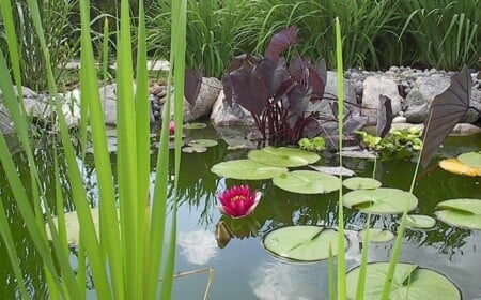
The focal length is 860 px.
Measure longest side of the dark purple leaf at (446, 114). Answer in m. Roughly is fine.
0.4

What distance separates the dark purple leaf at (446, 114) from the camera? Answer in m. Roughly is fine.
3.2

